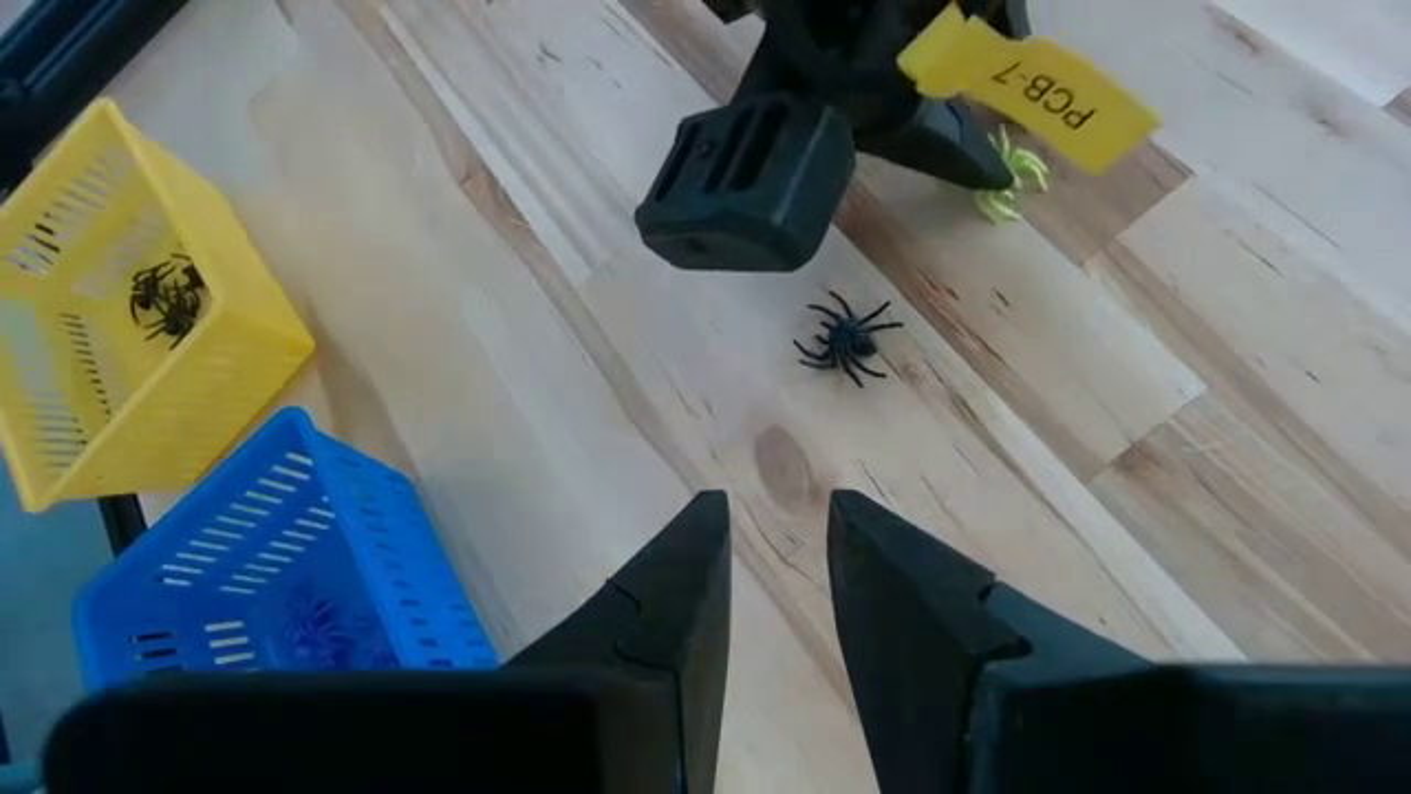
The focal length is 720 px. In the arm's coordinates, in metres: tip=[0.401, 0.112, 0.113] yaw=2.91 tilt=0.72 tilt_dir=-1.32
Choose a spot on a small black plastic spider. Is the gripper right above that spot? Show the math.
Small black plastic spider: at (849, 345)
Where the gripper would land: (902, 555)
Error right in the image ≈ -0.013 m
Error up in the image ≈ 0.067 m
Image right, in the arm's axes = (cos(yaw), sin(yaw)) = (cos(2.91), sin(2.91)) = (-0.973, 0.230)
Image up, in the arm's axes = (-sin(yaw), cos(yaw)) = (-0.230, -0.973)
Move = error right * image right + error up * image up = -0.013 * (-0.973, 0.230) + 0.067 * (-0.230, -0.973) = (-0.003, -0.068) m
New position = tip + move = (0.401, 0.112) + (-0.003, -0.068) = (0.398, 0.044) m
Distance to move = sqrt((-0.003)^2 + (-0.068)^2) = 0.068 m
Lined up (within 0.02 m)? 0.068 >= 0.02, so no
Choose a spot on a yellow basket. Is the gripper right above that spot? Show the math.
Yellow basket: at (128, 406)
Where the gripper would land: (902, 555)
Error right in the image ≈ -0.262 m
Error up in the image ≈ 0.053 m
Image right, in the arm's axes = (cos(yaw), sin(yaw)) = (cos(2.91), sin(2.91)) = (-0.973, 0.230)
Image up, in the arm's axes = (-sin(yaw), cos(yaw)) = (-0.230, -0.973)
Move = error right * image right + error up * image up = -0.262 * (-0.973, 0.230) + 0.053 * (-0.230, -0.973) = (0.243, -0.112) m
New position = tip + move = (0.401, 0.112) + (0.243, -0.112) = (0.644, 0.000) m
Distance to move = sqrt(0.243^2 + (-0.112)^2) = 0.268 m
Lined up (within 0.02 m)? 0.268 >= 0.02, so no
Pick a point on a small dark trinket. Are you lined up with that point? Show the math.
Small dark trinket: at (164, 294)
Where the gripper would land: (902, 555)
Error right in the image ≈ -0.343 m
Error up in the image ≈ 0.129 m
Image right, in the arm's axes = (cos(yaw), sin(yaw)) = (cos(2.91), sin(2.91)) = (-0.973, 0.230)
Image up, in the arm's axes = (-sin(yaw), cos(yaw)) = (-0.230, -0.973)
Move = error right * image right + error up * image up = -0.343 * (-0.973, 0.230) + 0.129 * (-0.230, -0.973) = (0.304, -0.204) m
New position = tip + move = (0.401, 0.112) + (0.304, -0.204) = (0.705, -0.092) m
Distance to move = sqrt(0.304^2 + (-0.204)^2) = 0.366 m
Lined up (within 0.02 m)? 0.366 >= 0.02, so no
